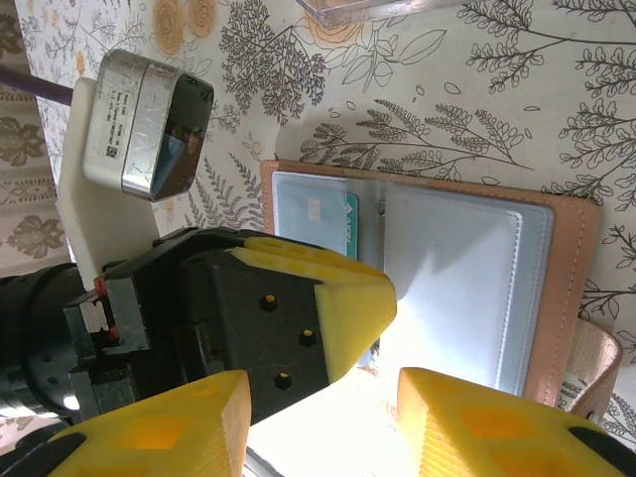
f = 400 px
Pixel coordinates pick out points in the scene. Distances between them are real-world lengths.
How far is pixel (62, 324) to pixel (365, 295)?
approx 10.6 centimeters

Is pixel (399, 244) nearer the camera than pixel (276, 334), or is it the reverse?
Pixel (276, 334) sits closer.

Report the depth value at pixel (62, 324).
13.6 centimeters from the camera.

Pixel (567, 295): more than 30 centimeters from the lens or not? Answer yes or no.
No

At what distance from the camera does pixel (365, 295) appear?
14.0 centimeters, roughly.

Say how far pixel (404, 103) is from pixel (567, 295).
Approximately 9.4 centimeters.

